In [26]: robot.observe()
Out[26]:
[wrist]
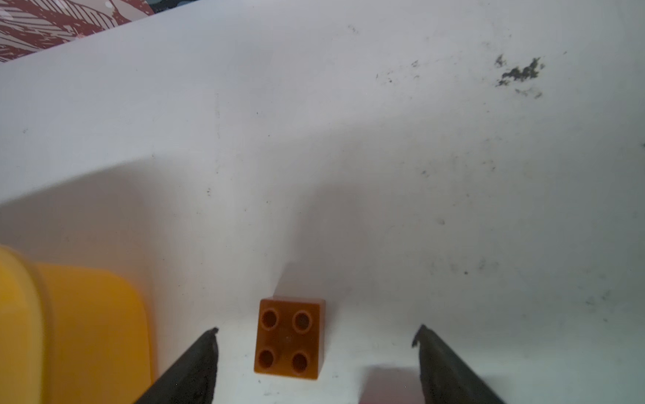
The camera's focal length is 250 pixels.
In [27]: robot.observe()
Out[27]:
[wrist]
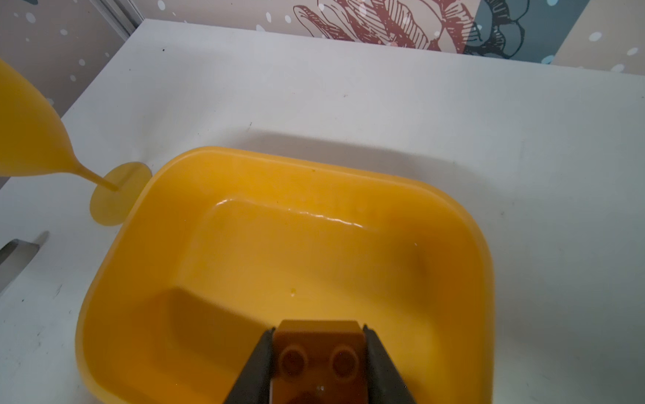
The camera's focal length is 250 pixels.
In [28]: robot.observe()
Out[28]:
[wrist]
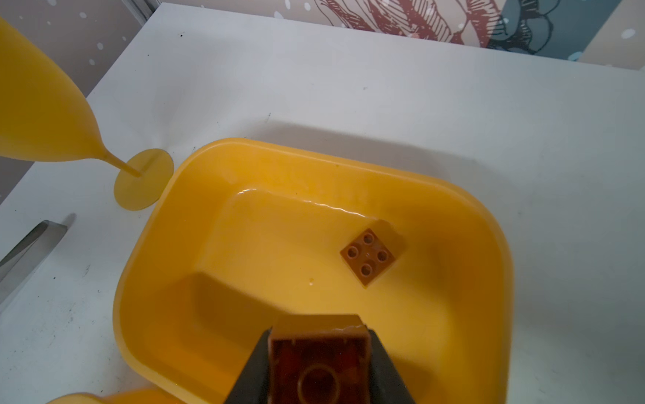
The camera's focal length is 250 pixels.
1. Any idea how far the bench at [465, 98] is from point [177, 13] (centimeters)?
44.8
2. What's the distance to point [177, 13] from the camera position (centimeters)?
39.7
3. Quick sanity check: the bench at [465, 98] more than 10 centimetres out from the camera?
yes
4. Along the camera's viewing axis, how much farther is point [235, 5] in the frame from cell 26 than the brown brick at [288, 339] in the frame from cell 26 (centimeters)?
9.1
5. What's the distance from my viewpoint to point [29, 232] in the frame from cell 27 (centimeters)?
27.7
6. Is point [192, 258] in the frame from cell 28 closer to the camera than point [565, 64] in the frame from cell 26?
no
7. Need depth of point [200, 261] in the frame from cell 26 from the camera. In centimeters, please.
15.5
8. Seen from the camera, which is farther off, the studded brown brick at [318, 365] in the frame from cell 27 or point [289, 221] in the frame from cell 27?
point [289, 221] in the frame from cell 27
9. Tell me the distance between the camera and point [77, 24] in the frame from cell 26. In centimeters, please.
23.4
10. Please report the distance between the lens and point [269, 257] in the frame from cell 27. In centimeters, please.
22.0
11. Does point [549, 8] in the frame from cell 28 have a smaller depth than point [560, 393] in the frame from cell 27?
no
